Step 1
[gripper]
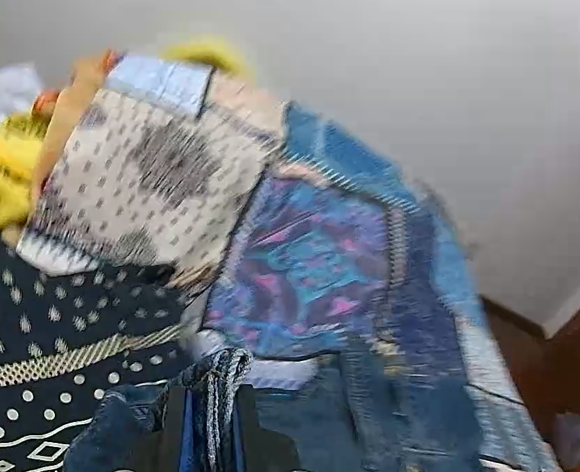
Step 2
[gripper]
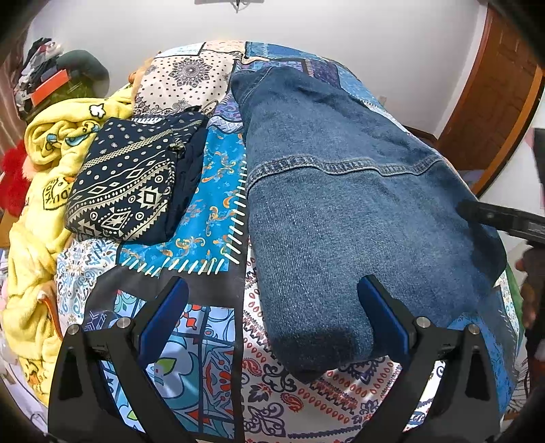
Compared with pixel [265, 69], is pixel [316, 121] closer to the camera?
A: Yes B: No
A
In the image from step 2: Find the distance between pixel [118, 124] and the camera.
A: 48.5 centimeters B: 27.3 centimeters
B
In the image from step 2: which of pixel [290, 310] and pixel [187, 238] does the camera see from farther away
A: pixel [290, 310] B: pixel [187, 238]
B
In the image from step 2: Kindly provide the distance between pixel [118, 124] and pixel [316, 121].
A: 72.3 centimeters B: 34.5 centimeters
B
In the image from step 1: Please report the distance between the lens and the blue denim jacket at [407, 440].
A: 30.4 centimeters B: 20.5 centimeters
A
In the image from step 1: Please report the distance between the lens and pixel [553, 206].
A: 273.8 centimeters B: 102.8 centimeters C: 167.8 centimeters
C
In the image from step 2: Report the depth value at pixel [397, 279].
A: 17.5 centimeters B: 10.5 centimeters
B
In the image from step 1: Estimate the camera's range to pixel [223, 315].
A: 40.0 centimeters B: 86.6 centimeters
A
